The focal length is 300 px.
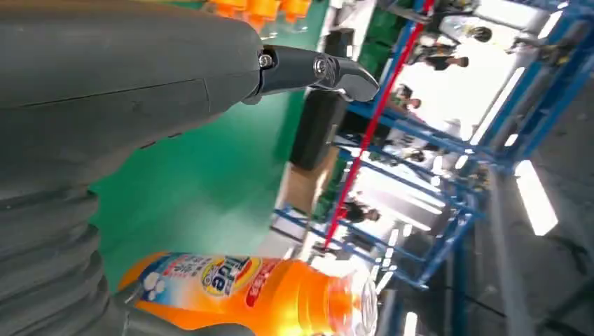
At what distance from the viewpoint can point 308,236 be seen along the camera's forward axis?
3.562ft

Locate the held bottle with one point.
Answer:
(252, 290)

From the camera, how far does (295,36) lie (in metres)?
0.711
